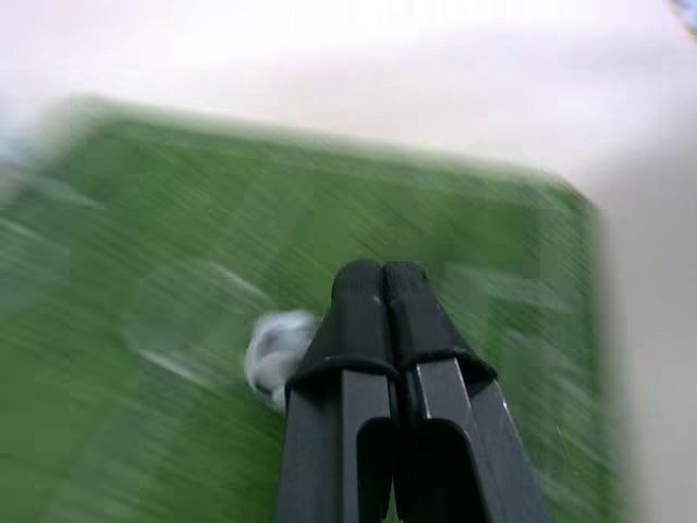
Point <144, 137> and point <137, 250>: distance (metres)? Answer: 0.072 metres
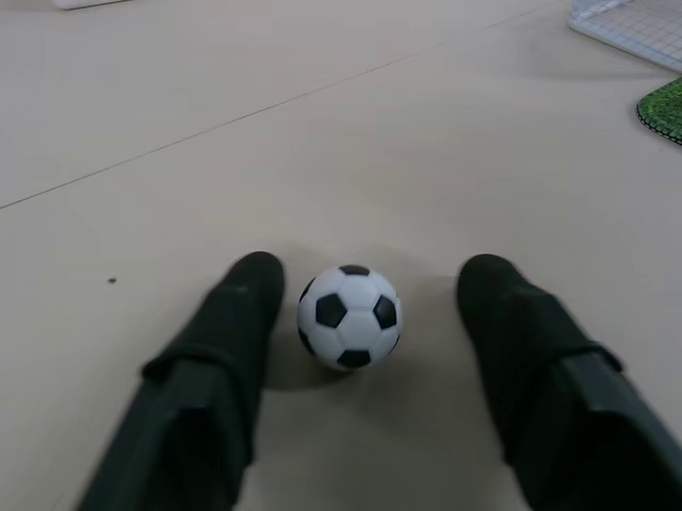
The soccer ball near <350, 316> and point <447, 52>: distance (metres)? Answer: 0.163 metres
